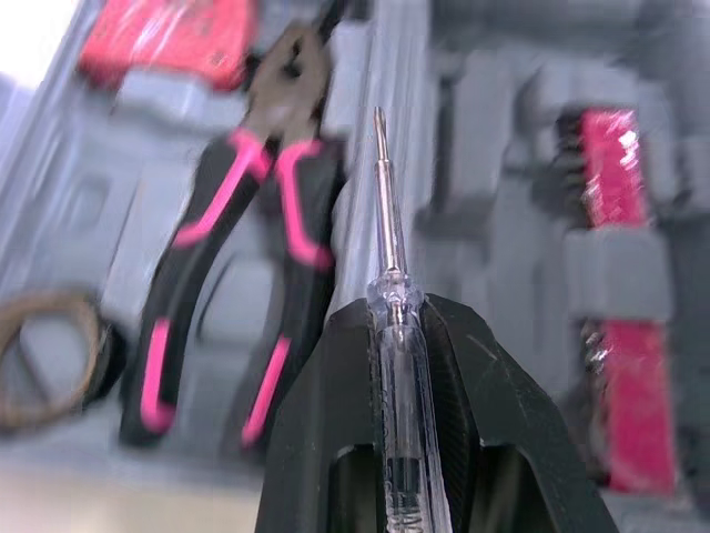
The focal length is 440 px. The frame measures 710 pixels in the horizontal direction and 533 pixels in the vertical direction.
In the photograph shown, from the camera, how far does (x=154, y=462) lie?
0.12 m

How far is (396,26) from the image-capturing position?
0.533 ft

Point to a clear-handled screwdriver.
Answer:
[385, 222]

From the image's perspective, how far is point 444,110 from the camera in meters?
0.15

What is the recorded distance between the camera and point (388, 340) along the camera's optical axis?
88 millimetres

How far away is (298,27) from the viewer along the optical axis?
166 millimetres

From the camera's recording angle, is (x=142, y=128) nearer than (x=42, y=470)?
No

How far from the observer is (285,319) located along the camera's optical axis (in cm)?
12.6

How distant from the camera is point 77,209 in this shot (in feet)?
0.51

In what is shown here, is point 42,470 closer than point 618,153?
Yes

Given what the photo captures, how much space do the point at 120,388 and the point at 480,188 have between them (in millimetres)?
128

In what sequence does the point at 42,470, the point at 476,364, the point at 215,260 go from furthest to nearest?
the point at 215,260 → the point at 42,470 → the point at 476,364

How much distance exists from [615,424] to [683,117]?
0.12m

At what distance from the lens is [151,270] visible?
13.3 centimetres

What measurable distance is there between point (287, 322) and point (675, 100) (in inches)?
6.41

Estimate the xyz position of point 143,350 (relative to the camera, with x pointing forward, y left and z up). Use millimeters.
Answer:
(123, 61, -24)

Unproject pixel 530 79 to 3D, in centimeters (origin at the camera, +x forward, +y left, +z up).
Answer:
(16.7, -6.7, 7.3)
